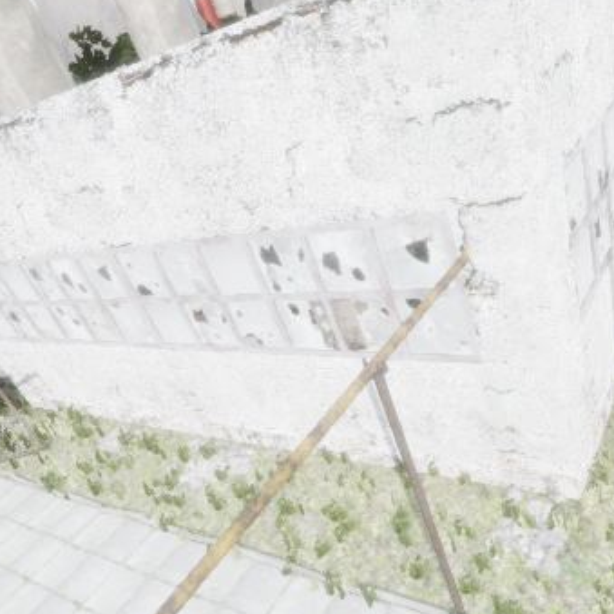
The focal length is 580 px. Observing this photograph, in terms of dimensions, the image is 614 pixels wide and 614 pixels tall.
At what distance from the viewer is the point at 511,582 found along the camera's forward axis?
316 inches

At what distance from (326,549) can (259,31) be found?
26.5ft

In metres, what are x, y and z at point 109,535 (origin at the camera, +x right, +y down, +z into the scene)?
(-4.28, 5.06, 12.79)

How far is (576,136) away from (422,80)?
274 centimetres

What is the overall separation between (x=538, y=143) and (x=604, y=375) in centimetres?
507

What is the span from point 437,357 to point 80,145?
7540 millimetres

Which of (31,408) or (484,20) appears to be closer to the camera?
(484,20)

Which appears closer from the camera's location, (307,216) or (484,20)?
(484,20)

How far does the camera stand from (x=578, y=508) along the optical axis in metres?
8.77

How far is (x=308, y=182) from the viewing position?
890cm

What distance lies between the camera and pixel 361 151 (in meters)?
8.11

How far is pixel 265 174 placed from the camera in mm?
9326

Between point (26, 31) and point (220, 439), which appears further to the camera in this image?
point (26, 31)

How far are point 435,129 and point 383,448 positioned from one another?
6301 mm

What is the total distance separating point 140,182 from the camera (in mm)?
11139

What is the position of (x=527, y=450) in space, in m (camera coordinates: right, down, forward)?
(3.68, 2.38, 9.03)

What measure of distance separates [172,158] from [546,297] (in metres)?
6.46

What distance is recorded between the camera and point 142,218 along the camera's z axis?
11.7m

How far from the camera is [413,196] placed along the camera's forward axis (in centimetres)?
797

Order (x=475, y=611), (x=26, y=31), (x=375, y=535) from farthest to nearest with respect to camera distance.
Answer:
1. (x=26, y=31)
2. (x=375, y=535)
3. (x=475, y=611)

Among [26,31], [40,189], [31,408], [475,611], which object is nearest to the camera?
[475,611]

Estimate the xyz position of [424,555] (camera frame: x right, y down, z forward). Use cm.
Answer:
(198, 417, 911)

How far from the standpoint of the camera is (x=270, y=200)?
953cm
